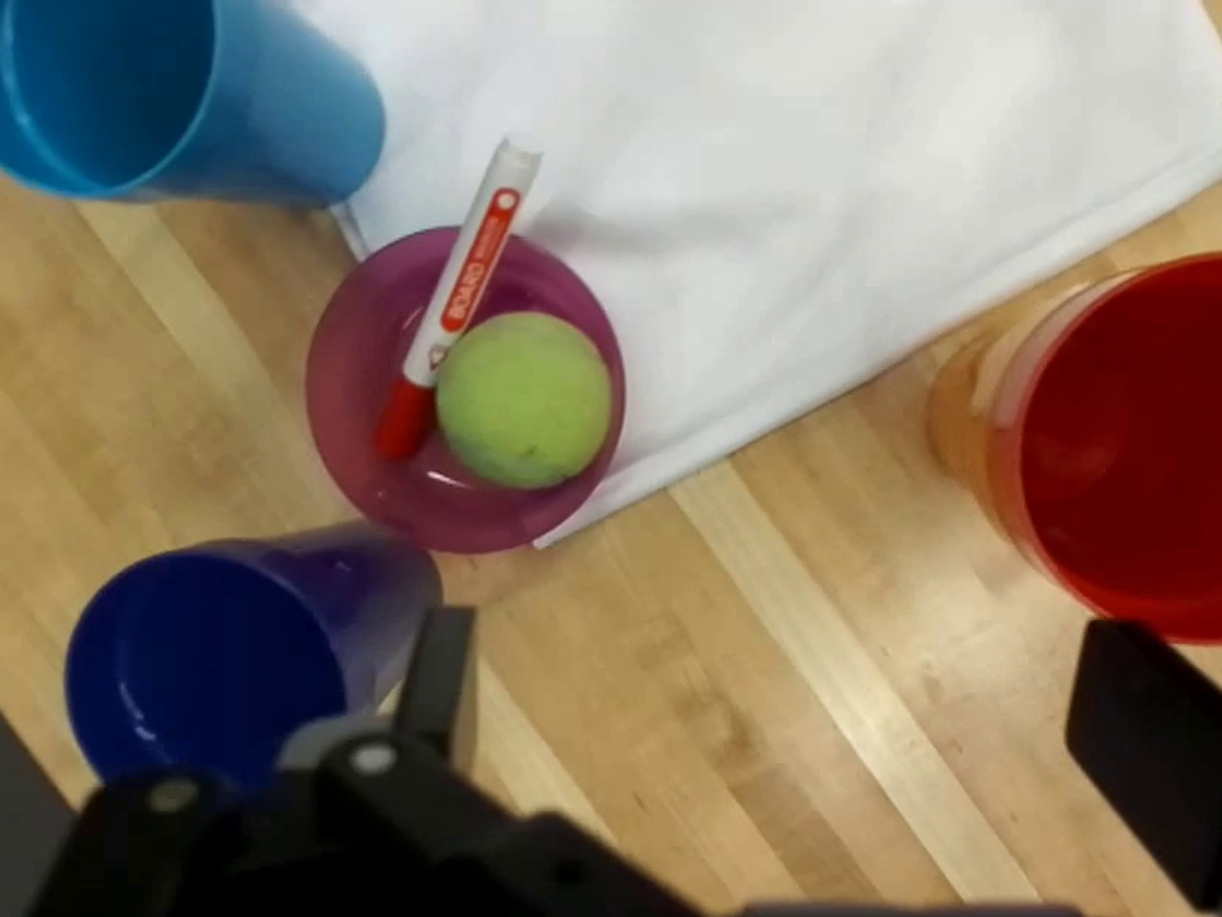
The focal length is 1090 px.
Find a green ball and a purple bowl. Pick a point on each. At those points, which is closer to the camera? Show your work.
Green ball: at (525, 401), depth ≈ 37.5 cm
Purple bowl: at (343, 375), depth ≈ 41.7 cm
Depths: 37.5 < 41.7
Answer: green ball
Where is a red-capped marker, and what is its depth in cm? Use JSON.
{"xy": [470, 269], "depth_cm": 38.2}
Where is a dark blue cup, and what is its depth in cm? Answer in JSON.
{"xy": [210, 664], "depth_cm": 35.7}
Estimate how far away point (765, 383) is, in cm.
42.5
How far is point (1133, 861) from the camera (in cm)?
44.0
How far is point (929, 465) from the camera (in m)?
0.43
